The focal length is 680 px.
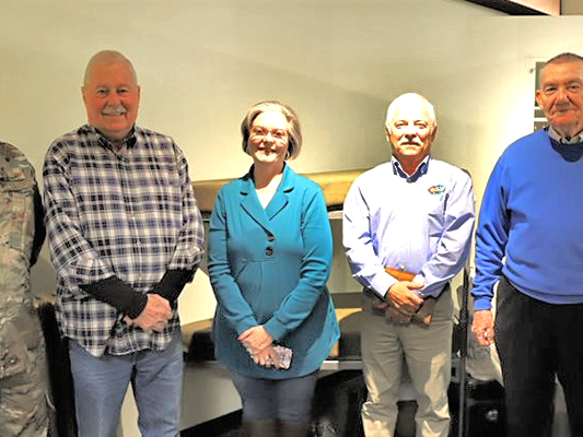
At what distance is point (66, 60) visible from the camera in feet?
9.47

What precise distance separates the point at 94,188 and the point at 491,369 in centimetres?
228

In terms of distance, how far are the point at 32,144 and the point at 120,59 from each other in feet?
2.68

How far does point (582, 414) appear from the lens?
2423 millimetres

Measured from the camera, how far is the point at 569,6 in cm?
328

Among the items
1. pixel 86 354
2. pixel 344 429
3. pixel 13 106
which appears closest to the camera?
pixel 86 354

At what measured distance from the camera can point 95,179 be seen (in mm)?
2267

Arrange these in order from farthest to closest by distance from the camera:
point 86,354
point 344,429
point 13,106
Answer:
point 344,429
point 13,106
point 86,354

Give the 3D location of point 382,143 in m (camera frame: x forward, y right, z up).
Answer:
(3.40, 0.45, 0.37)

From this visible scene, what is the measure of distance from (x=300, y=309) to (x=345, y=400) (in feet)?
4.80

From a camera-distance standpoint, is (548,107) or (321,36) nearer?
(548,107)

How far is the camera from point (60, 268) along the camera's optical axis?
7.21ft

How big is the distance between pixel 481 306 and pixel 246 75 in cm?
151

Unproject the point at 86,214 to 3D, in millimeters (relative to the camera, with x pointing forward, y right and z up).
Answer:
(2236, -685, 13)

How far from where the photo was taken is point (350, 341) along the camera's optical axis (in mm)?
3050

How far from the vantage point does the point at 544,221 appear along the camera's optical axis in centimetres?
238

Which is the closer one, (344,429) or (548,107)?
(548,107)

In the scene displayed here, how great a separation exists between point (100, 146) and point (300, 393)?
1140mm

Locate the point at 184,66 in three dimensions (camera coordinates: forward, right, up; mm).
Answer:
(3100, -494, 702)

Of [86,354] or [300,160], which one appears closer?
[86,354]

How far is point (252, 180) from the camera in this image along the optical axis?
8.19 feet

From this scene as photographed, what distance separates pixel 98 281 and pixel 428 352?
4.16 feet

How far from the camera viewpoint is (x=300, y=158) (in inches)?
132
